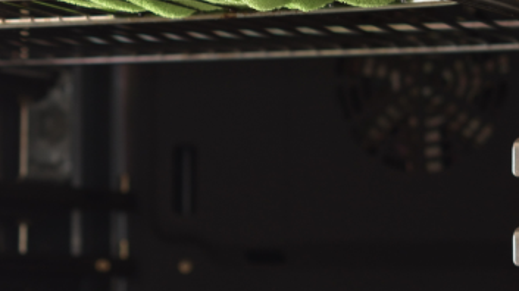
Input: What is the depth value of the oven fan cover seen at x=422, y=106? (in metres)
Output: 1.265 metres.
